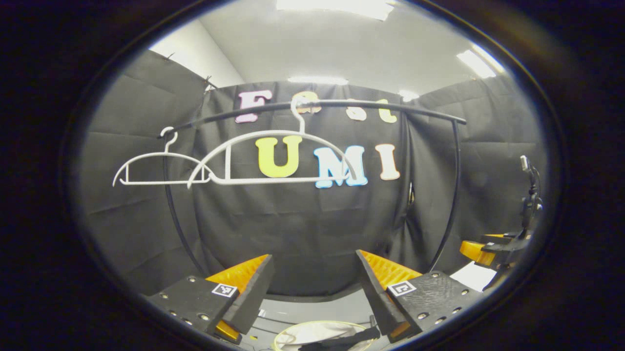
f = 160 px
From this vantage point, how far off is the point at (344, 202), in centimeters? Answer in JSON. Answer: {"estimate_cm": 107.1}
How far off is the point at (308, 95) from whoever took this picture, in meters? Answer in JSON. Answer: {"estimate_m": 1.098}
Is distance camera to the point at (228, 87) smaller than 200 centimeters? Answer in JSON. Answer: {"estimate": true}
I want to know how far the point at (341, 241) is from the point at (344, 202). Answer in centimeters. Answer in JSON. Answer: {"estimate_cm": 33.1}
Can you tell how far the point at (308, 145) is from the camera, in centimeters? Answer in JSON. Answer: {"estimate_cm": 110.3}
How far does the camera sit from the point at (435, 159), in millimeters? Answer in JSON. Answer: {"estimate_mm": 975}
